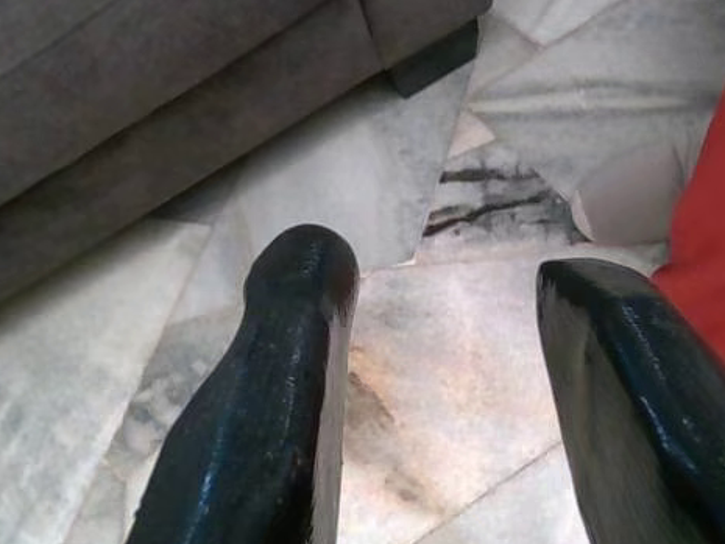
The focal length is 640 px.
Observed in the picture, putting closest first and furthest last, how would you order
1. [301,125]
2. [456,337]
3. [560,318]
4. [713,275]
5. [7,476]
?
[560,318] < [713,275] < [456,337] < [7,476] < [301,125]

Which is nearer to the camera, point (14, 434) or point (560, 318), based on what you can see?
point (560, 318)

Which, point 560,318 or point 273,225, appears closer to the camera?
point 560,318

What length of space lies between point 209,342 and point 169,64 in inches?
12.44

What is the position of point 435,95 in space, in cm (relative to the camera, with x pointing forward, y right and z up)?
(82.7, 9.7, 23.4)

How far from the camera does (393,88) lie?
850 millimetres

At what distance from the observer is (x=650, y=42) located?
766mm

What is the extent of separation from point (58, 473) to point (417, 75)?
63.3 centimetres

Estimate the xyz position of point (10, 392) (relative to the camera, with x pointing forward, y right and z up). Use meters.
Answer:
(0.810, -0.432, -0.147)

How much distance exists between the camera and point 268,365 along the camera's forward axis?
6.6 cm

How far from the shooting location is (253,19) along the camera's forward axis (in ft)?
1.988

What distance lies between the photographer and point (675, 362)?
2.53 inches

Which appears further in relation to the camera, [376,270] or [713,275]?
[376,270]

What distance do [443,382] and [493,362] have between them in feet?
0.180

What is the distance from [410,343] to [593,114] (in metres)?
0.356

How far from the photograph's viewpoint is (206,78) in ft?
2.136

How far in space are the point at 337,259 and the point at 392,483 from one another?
56.4 centimetres

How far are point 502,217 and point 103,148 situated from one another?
1.433 feet

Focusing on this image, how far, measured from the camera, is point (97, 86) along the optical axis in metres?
0.587

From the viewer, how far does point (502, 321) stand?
659 millimetres

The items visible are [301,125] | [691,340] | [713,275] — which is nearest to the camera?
[691,340]

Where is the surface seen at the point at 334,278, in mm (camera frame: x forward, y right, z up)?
(88, -4, -1)

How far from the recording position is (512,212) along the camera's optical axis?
0.712 meters
